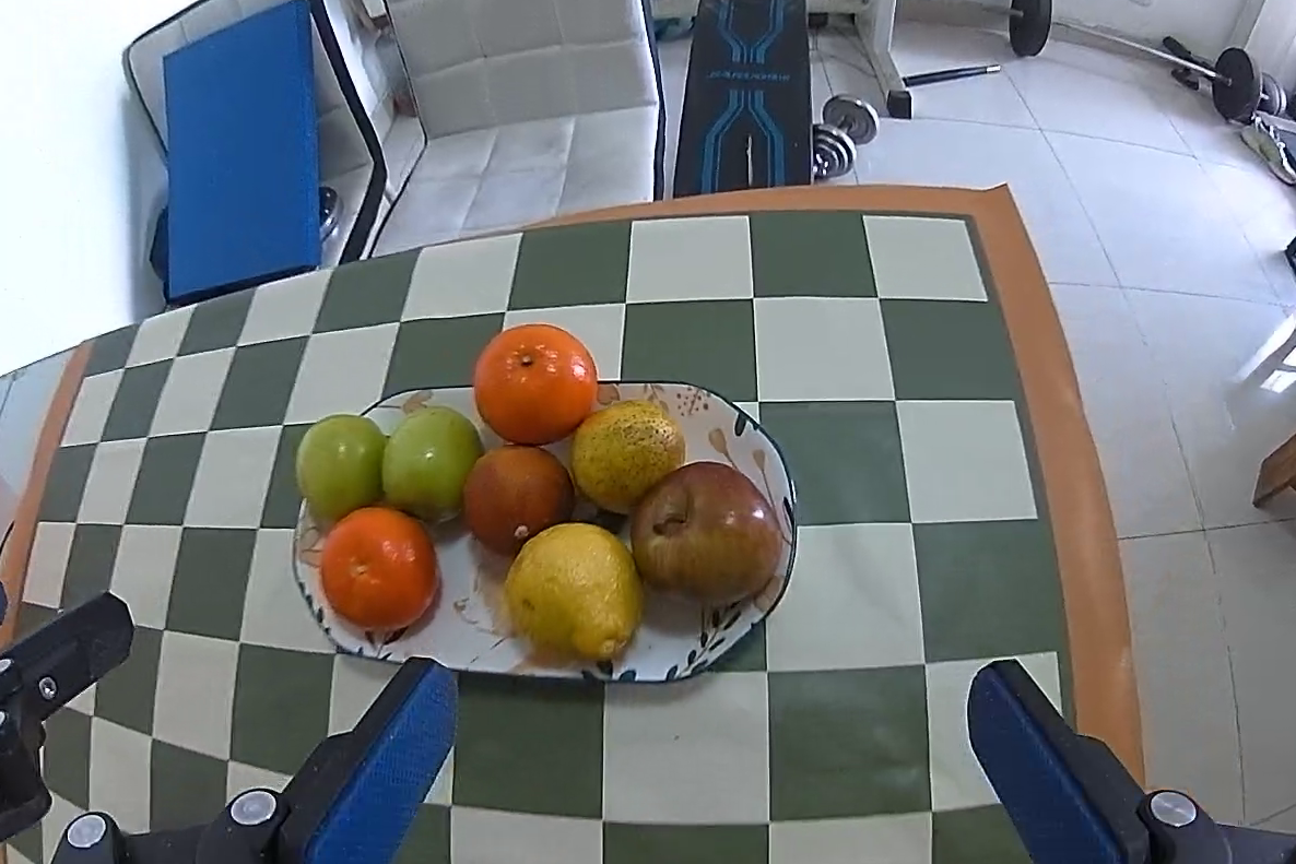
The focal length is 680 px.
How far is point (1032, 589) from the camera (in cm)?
32.5
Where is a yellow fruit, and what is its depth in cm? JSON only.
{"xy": [572, 592], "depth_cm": 26.9}
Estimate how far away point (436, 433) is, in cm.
31.8
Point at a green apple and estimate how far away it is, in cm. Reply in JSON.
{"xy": [432, 449], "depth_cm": 31.4}
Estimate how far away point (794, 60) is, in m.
1.36
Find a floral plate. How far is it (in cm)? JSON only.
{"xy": [681, 636], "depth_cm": 31.4}
